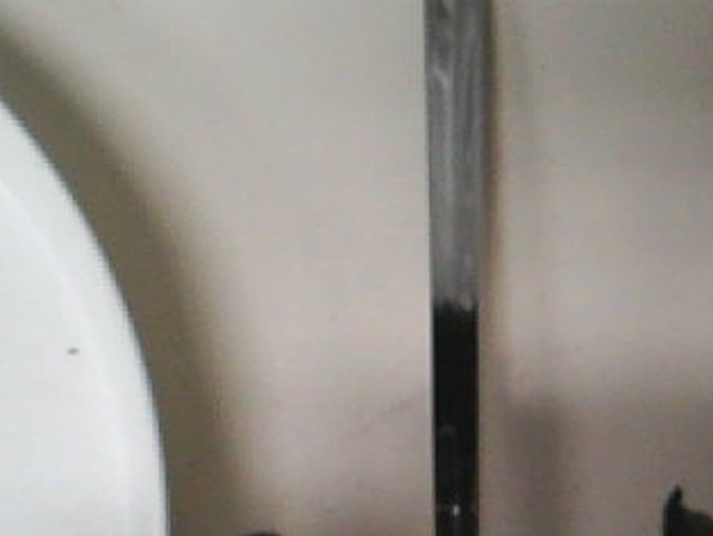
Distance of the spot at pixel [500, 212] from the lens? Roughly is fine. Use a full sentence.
Measured from the camera, the spot at pixel [500, 212] is 16 centimetres away.

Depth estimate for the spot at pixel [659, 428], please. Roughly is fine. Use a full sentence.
The spot at pixel [659, 428] lies at roughly 16 centimetres from the camera.

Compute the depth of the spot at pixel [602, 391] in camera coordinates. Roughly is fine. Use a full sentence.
From where the picture was taken, the spot at pixel [602, 391] is about 16 centimetres away.

